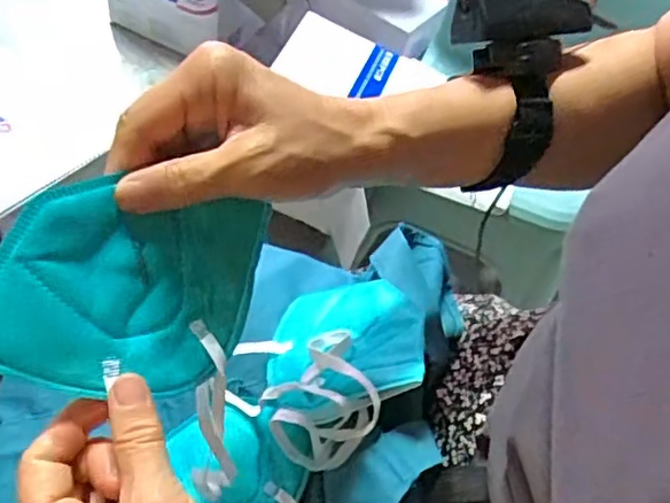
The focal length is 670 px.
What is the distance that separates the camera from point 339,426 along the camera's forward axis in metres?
0.389

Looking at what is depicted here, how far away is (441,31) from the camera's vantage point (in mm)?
1069

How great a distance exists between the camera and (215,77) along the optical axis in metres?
0.292

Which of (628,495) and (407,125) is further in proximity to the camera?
(407,125)

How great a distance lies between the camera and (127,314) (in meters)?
0.304

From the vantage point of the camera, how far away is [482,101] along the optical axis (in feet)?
1.143

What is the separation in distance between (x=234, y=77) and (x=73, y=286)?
0.380 feet

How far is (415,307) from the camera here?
0.428m

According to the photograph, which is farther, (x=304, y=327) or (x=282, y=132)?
(x=304, y=327)

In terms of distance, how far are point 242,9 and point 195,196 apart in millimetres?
909

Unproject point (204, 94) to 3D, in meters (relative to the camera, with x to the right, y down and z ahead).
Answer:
(-0.057, -0.069, 0.293)

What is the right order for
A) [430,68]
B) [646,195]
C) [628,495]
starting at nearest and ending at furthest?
[628,495] → [646,195] → [430,68]

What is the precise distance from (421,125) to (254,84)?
0.085 meters

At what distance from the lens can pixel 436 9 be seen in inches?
43.15

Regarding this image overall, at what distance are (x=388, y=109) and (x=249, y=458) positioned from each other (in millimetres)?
250

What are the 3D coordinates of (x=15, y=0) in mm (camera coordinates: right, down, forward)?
(-571, -448, 1175)

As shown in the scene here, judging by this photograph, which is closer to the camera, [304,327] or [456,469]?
[456,469]

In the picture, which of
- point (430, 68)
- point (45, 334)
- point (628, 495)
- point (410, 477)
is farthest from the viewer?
point (430, 68)

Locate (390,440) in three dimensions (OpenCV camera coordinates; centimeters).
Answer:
(3.2, 10.7, 38.5)

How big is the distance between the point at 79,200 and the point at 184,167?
0.047m

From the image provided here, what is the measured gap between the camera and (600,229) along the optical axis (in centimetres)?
26.9

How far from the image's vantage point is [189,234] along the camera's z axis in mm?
313

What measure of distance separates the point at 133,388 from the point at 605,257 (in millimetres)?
202
